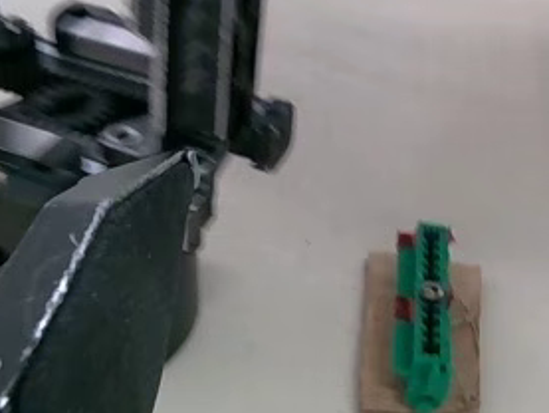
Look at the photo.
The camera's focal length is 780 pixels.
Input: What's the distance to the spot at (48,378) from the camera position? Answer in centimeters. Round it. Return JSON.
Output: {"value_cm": 7}
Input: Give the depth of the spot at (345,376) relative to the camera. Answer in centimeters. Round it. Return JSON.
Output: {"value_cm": 19}
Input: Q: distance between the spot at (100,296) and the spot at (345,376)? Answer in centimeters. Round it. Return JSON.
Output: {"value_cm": 12}
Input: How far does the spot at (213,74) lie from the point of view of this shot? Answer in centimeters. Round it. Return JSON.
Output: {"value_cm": 13}
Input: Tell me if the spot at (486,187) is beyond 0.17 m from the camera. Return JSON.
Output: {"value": true}
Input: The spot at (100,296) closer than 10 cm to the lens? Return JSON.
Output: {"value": true}
